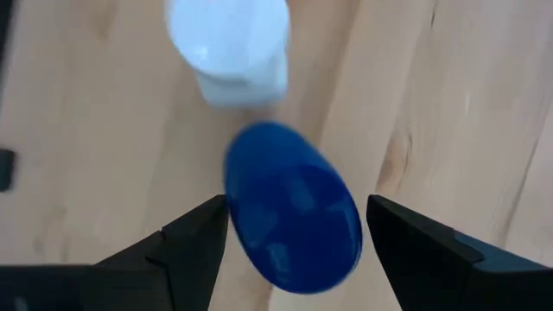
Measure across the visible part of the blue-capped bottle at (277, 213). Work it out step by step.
True size ≈ 3.8 cm
Edge pixels: (238, 236), (340, 178)
Apparent size = √((340 − 238)² + (236 − 178)²) = 117 px
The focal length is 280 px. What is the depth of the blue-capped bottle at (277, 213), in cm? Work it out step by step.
Distance from the camera = focal length × true size / apparent size = 280 × 3.8 / 117 = 9.1 cm
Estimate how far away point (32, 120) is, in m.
0.171
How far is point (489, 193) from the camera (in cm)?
17.9
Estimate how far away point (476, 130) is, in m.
0.175
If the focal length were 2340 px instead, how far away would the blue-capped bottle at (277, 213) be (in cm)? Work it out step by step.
Distance from the camera = focal length × true size / apparent size = 2340 × 3.8 / 117 = 76.0 cm
